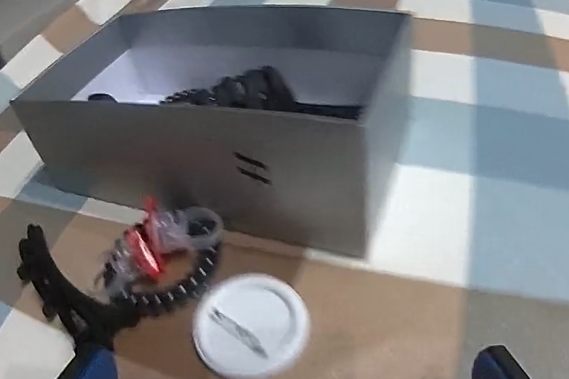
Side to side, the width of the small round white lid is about 42 mm.
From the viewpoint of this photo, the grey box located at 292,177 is 151 mm away.
